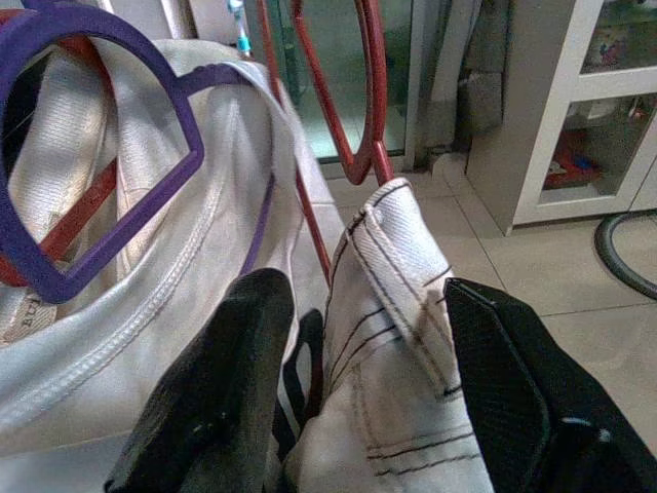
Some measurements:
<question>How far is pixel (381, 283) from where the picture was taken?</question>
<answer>4.2 inches.</answer>
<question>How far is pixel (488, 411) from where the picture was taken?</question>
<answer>3.0 inches.</answer>
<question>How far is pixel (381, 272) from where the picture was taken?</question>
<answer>4.2 inches.</answer>
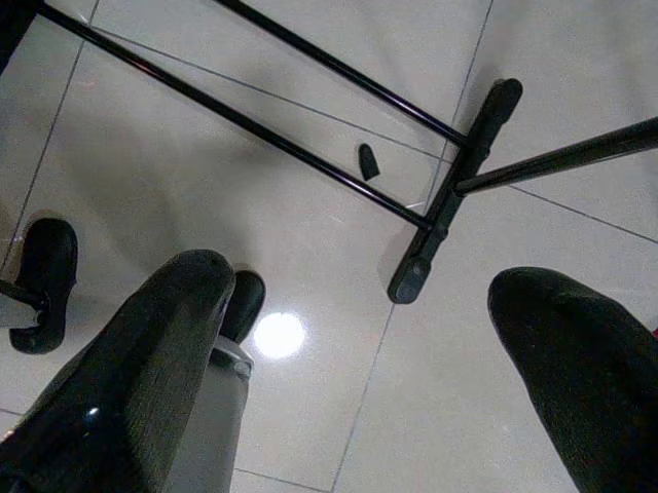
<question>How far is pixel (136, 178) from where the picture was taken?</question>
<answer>24.1 inches.</answer>
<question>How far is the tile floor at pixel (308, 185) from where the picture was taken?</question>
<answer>25.2 inches.</answer>
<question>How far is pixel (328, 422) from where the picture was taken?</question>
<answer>26.4 inches.</answer>
